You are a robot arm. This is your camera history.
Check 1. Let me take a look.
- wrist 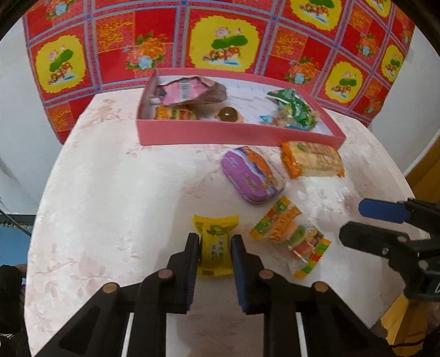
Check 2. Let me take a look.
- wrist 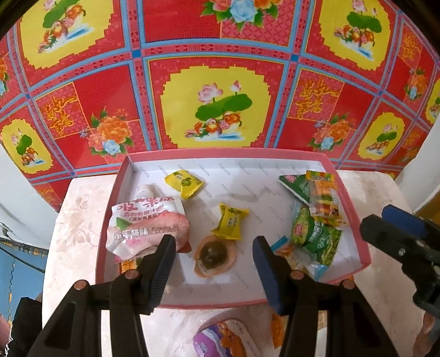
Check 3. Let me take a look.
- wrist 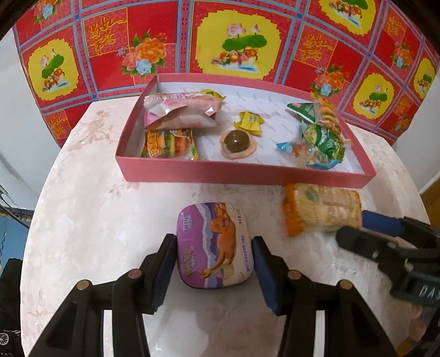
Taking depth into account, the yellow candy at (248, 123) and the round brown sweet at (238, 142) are 3.2 centimetres apart.
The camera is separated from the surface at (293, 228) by 13.3 centimetres.
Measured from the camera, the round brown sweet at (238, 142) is 17.8 centimetres away.
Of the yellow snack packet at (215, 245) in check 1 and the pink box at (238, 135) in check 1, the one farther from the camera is the pink box.
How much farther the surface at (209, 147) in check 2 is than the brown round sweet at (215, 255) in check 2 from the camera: 6.4 centimetres.
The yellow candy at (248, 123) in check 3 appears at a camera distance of 19.3 centimetres.
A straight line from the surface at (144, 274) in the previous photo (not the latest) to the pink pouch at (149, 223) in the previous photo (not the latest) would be 6.7 centimetres long.
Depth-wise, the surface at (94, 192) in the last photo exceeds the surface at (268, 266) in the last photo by 5.4 centimetres.
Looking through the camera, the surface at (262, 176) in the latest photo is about 14.9 centimetres away.
